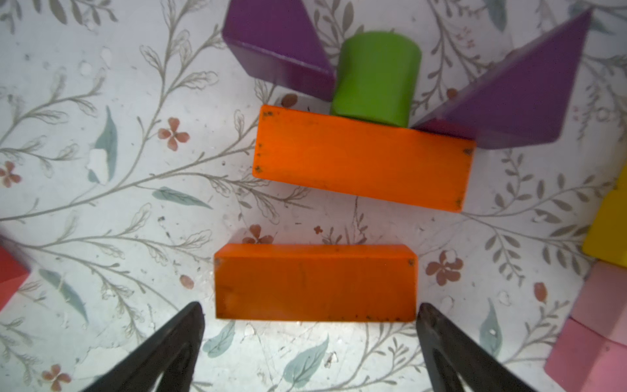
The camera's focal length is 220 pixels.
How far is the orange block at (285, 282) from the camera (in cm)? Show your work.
Real size ~ 8.7 cm
Endpoints: (214, 282), (417, 283)
Size in the image = sqrt((417 - 214)**2 + (283 - 282)**2) = 203 px
Depth = focal length * real size / size in the image = 220 * 8.7 / 203 = 9.4 cm
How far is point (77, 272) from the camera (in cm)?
11.3
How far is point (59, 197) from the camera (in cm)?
11.0
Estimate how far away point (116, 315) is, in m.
0.12
